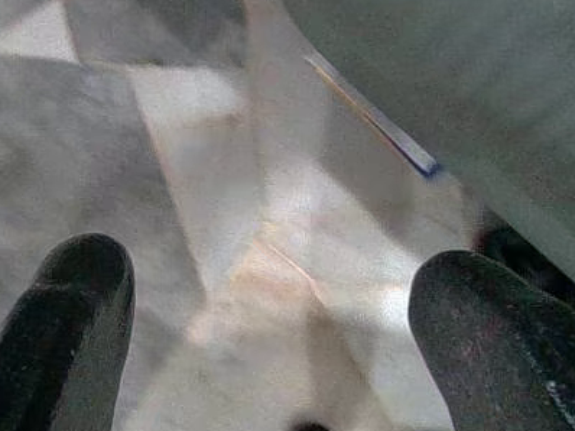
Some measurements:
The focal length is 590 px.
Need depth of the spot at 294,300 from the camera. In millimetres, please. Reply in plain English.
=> Roughly 694 millimeters from the viewpoint.
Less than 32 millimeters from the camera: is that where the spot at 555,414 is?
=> No.
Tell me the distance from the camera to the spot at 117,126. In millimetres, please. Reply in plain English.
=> 744 millimeters, roughly.
